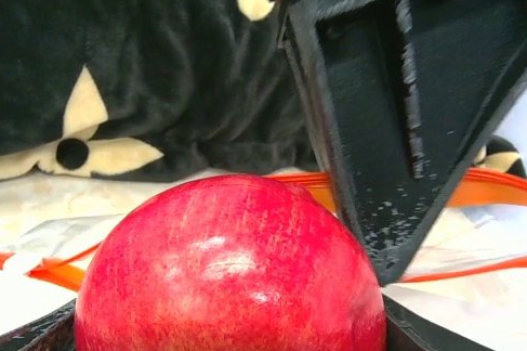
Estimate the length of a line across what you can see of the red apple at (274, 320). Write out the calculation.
Actual size ≈ 7.2 cm
Endpoints: (76, 347), (383, 306)
Size in pixels = √((383 - 76)² + (347 - 306)²) = 310 px
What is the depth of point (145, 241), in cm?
8.9
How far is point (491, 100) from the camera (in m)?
0.110
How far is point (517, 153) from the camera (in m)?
0.569
